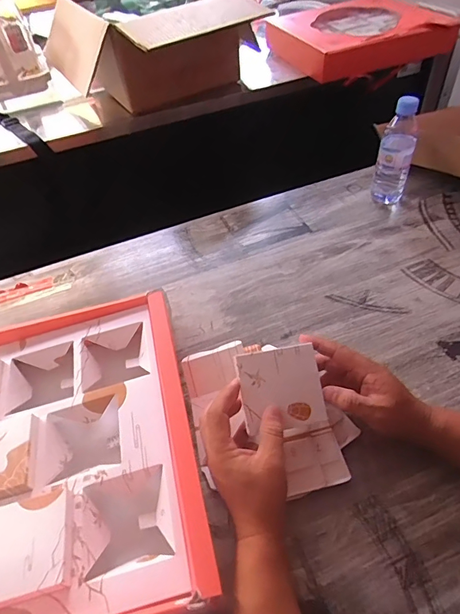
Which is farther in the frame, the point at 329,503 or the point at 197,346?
the point at 197,346

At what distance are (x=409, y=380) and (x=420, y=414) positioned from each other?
0.368 feet

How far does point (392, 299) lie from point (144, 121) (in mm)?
761

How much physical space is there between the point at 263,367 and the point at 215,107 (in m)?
0.851

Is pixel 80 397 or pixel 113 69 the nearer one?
pixel 80 397

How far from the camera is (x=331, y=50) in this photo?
92.1 centimetres

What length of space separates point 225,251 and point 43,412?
38.7cm

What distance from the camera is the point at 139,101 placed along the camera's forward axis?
0.975 m

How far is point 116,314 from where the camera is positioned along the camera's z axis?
56.8 cm

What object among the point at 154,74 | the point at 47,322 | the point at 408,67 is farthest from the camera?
the point at 408,67

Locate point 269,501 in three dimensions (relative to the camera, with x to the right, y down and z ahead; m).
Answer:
(0.036, 0.176, 0.361)

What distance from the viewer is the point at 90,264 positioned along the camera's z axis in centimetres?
73.1

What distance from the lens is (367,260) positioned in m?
0.662

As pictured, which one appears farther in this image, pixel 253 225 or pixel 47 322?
pixel 253 225

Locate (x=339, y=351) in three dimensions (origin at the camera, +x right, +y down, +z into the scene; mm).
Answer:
(123, 50, 446)

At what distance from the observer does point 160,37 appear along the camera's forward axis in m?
0.750

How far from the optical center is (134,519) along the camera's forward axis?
43.0cm

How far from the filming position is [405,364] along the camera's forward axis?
1.744ft

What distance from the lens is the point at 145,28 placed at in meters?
0.746

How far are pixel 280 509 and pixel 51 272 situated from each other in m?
0.577

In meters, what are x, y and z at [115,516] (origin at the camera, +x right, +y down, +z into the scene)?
(-0.122, 0.222, 0.425)

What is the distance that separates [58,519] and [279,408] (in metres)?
0.244

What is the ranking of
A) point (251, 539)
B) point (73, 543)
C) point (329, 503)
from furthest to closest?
point (329, 503) > point (73, 543) > point (251, 539)
